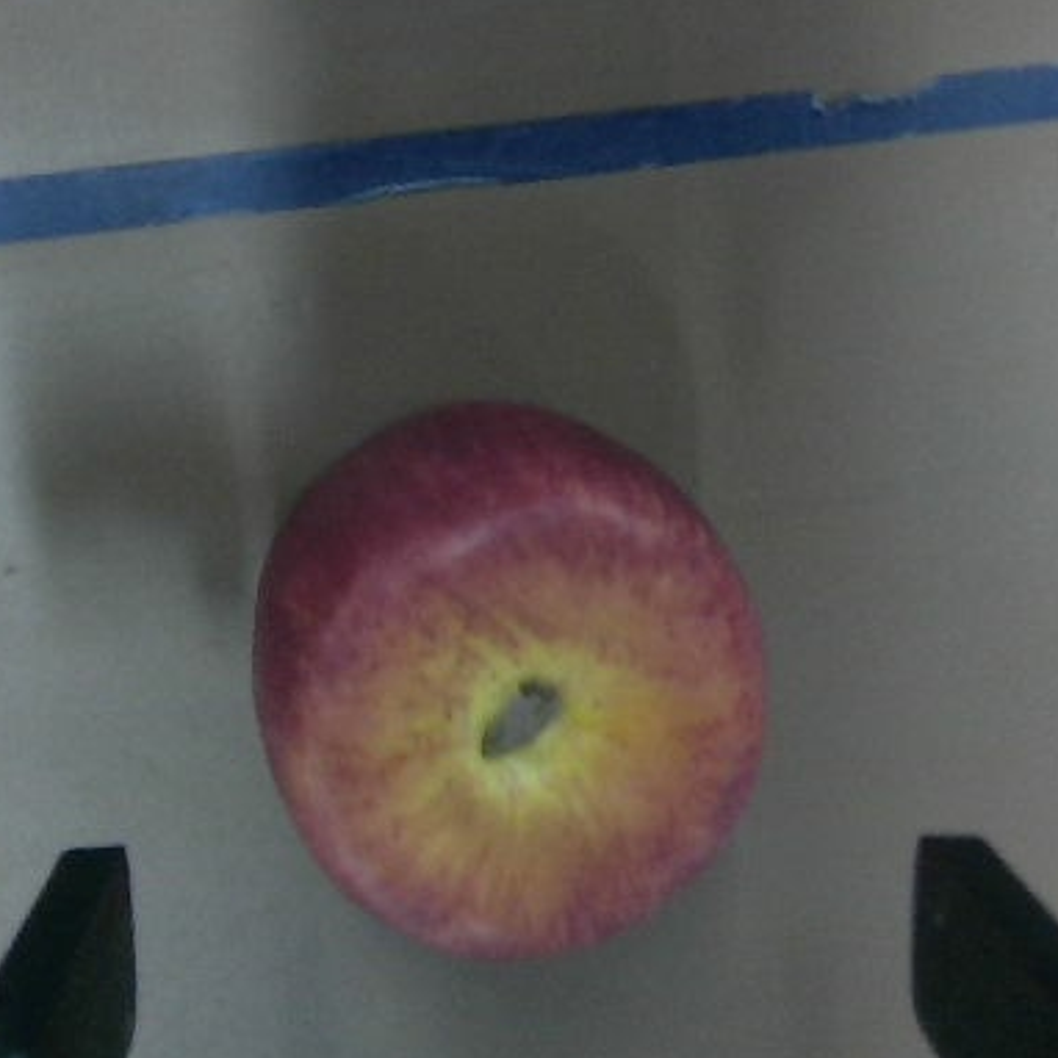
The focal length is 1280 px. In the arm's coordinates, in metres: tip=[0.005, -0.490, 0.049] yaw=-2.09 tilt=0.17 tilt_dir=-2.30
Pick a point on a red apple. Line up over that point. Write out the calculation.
Red apple: at (508, 679)
Going straight down, the gripper lands at: (496, 833)
Offset right in the picture: about 0.002 m
Offset up in the picture: about 0.021 m
Picture right, in the arm's axes = (cos(yaw), sin(yaw)) = (cos(-2.09), sin(-2.09)) = (-0.496, -0.868)
Picture up, in the arm's axes = (-sin(yaw), cos(yaw)) = (0.868, -0.496)
Move = offset right * picture right + offset up * picture up = 0.002 * (-0.496, -0.868) + 0.021 * (0.868, -0.496) = (0.017, -0.012) m
Goal = tip + move = (0.005, -0.490) + (0.017, -0.012) = (0.022, -0.502) m
Length of the move = sqrt(0.017^2 + (-0.012)^2) = 0.021 m
Lined up before the move (within 0.02 m)? 0.021 >= 0.02, so no
